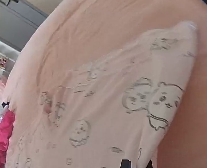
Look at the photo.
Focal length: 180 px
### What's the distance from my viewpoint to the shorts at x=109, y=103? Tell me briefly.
Close to 22.1 cm.

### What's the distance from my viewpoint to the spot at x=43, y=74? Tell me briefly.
Close to 52.7 cm.

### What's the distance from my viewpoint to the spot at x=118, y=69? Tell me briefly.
Close to 24.5 cm.

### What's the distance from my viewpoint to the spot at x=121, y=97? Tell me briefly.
Close to 21.0 cm.

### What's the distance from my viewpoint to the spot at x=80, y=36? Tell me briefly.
Close to 44.7 cm.

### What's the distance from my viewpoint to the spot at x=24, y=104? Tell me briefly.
Close to 55.9 cm.

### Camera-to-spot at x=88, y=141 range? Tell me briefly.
Depth: 21.6 cm.

